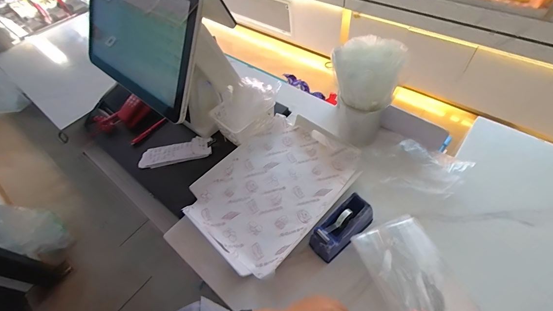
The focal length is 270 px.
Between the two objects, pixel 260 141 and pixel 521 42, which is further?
pixel 521 42

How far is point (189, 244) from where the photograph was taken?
586 mm

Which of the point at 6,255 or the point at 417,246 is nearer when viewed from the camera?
the point at 417,246

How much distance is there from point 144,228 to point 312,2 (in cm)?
190.7

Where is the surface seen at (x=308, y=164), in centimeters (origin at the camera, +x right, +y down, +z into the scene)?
(8.1, 2.2, 68.6)

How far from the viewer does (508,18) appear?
138.8cm

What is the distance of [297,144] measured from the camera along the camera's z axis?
727 mm

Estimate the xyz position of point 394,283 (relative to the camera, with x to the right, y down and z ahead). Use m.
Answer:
(0.203, 0.222, 0.471)

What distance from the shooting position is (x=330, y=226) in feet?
1.70

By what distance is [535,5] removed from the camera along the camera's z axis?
132.8 centimetres

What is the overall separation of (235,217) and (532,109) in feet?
6.49

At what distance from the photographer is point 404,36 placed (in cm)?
179.2

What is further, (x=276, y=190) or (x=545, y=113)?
(x=545, y=113)

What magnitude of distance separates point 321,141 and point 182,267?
1.17 meters

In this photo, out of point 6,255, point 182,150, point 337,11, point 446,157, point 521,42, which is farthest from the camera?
point 337,11

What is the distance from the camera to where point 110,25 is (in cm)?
60.3

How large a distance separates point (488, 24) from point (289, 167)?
1529 mm

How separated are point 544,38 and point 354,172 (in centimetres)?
148.8

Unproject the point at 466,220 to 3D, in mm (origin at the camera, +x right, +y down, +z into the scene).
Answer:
(388, 133, 558)

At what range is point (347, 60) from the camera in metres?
0.54

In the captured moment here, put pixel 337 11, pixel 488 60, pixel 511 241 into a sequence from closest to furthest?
pixel 511 241 < pixel 488 60 < pixel 337 11

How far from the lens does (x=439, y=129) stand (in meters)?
0.62

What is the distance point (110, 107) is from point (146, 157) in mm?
335
